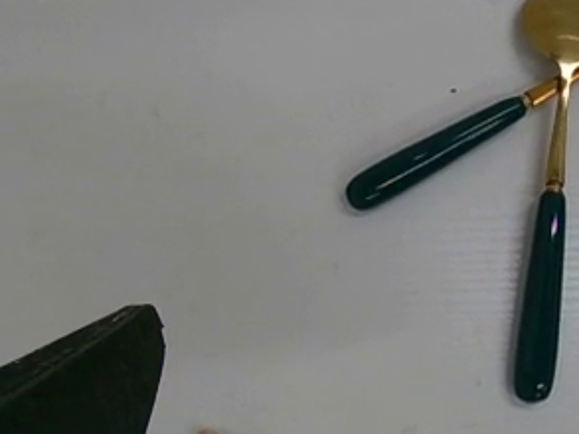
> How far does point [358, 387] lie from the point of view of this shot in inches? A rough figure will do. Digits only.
12
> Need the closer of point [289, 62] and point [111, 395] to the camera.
point [111, 395]
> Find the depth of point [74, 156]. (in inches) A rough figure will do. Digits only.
13
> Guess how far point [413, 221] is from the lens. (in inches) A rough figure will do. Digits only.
12
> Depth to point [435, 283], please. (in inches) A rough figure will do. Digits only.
12
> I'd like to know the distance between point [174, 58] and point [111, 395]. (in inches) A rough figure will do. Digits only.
9
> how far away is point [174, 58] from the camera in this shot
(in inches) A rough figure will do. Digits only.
14
